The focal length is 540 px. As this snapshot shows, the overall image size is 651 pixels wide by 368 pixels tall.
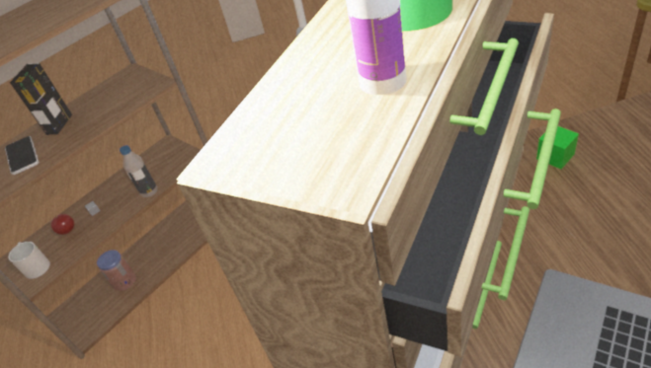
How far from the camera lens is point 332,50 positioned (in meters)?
0.554

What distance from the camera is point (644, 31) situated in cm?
243.7

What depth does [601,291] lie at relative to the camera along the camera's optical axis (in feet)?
2.566

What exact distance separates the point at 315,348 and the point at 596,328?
42.7cm

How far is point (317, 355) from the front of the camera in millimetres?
583

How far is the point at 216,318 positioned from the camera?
1.739m

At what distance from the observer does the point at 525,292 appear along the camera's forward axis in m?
0.817

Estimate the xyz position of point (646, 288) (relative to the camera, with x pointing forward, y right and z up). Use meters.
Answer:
(0.785, 0.477, -0.155)

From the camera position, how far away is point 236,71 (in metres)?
2.793

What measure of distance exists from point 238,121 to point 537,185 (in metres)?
0.306

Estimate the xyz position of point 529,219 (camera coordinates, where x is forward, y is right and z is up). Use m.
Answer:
(0.915, 0.350, -0.061)

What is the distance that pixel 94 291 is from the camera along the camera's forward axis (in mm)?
1892

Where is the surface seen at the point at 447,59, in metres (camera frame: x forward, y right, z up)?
(0.511, 0.115, 0.118)

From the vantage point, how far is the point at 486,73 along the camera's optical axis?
772 mm
